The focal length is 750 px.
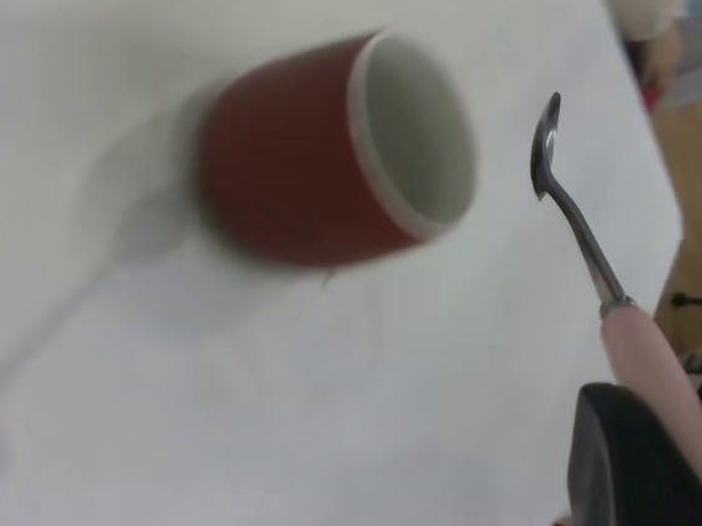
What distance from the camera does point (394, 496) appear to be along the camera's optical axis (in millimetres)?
381

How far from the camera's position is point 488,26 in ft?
1.735

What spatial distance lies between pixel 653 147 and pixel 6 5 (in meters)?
0.656

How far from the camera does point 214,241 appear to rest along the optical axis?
12.35 inches

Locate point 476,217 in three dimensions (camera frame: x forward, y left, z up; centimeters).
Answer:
(47.8, -7.9, 2.9)

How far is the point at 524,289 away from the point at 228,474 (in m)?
0.277

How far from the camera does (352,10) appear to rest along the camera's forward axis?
411 millimetres

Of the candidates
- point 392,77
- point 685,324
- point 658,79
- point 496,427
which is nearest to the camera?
point 392,77

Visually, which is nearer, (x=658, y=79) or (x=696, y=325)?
(x=658, y=79)

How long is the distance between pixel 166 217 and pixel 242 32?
0.101 meters

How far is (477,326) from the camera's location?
461 millimetres

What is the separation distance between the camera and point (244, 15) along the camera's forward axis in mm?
347

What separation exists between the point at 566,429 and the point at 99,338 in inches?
14.54

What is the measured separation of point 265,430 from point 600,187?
0.428 m

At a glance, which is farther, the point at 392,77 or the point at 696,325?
the point at 696,325

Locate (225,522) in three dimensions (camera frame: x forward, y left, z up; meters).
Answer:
(0.301, 0.049, -0.103)

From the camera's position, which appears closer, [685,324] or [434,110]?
[434,110]

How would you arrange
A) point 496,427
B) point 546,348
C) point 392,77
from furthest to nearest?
point 546,348, point 496,427, point 392,77

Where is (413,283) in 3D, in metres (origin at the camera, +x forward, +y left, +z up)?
(0.416, -0.034, -0.011)

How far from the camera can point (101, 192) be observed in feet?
0.912

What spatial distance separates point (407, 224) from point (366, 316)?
12.5 centimetres

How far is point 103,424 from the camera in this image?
0.266 metres

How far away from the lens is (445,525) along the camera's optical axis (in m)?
0.410
